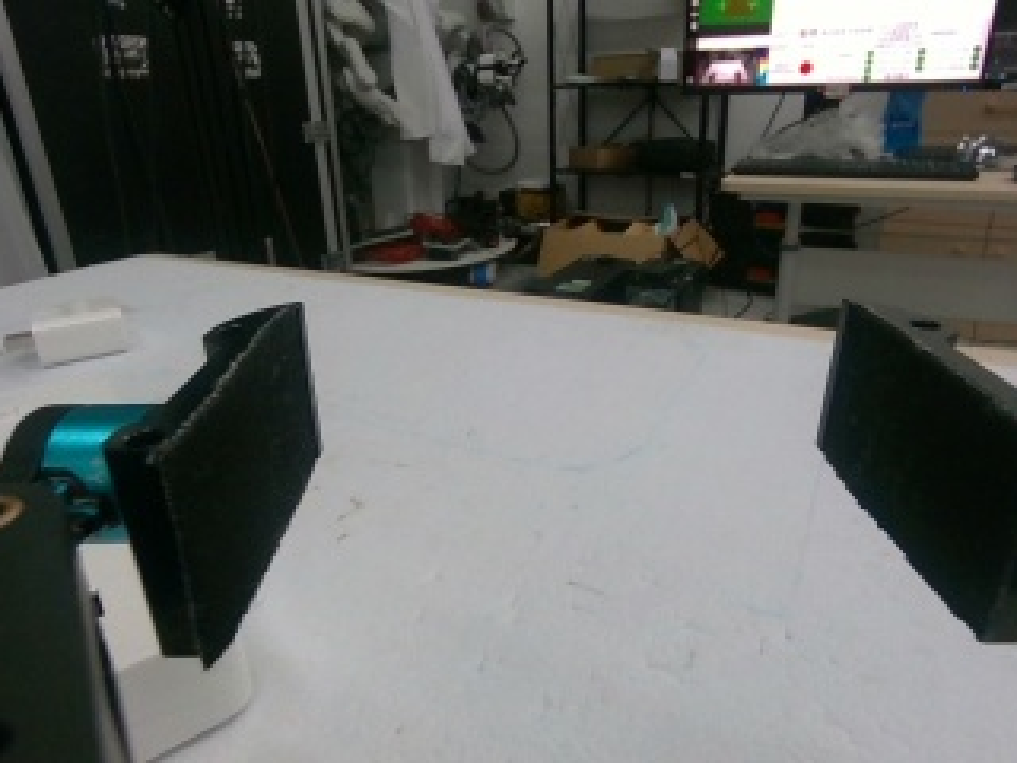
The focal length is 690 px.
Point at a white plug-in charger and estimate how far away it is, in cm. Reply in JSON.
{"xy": [77, 332], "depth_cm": 42.8}
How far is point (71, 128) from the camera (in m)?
1.72
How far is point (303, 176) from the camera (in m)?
2.69
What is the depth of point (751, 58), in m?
1.55
